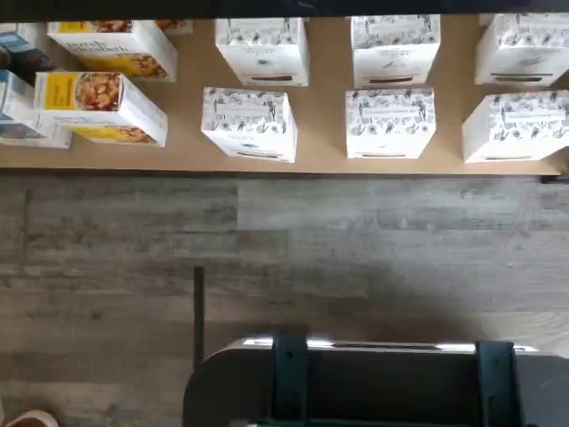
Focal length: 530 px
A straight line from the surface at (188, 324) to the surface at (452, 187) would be 21.8 in long.
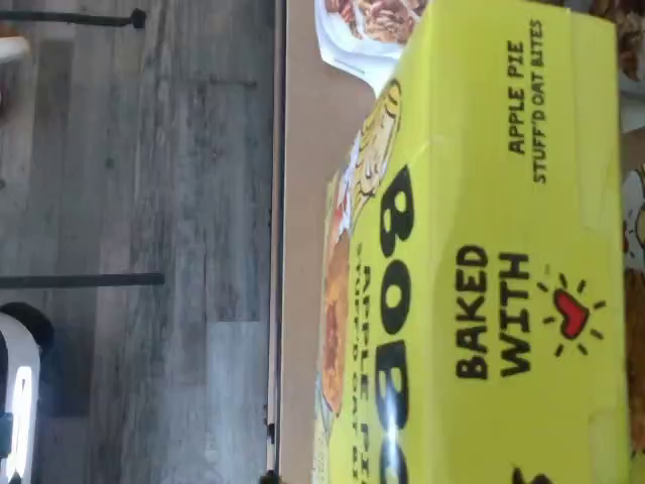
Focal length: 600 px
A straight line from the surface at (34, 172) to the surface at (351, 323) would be 38.2 in long.
